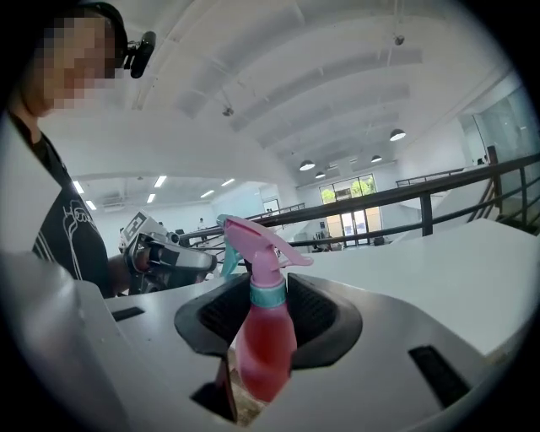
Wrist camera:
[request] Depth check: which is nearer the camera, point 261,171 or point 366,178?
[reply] point 261,171
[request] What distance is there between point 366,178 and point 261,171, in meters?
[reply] 6.51
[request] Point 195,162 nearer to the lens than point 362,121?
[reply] Yes
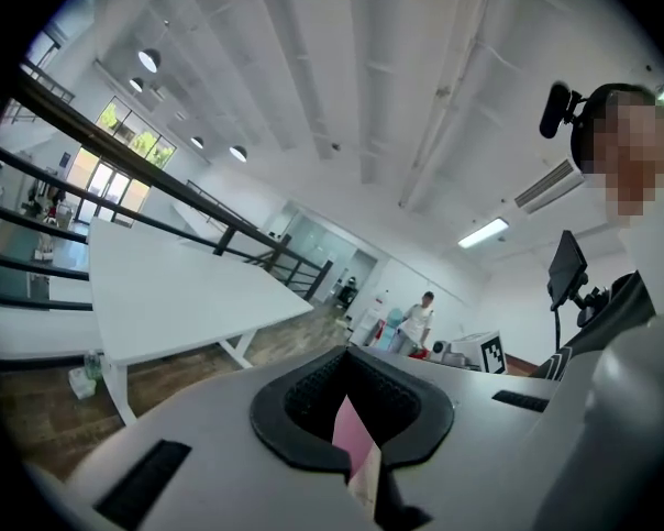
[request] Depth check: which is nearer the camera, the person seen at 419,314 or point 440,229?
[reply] person seen at 419,314
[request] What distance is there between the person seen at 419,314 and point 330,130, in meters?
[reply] 4.76
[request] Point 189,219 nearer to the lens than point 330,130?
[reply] No
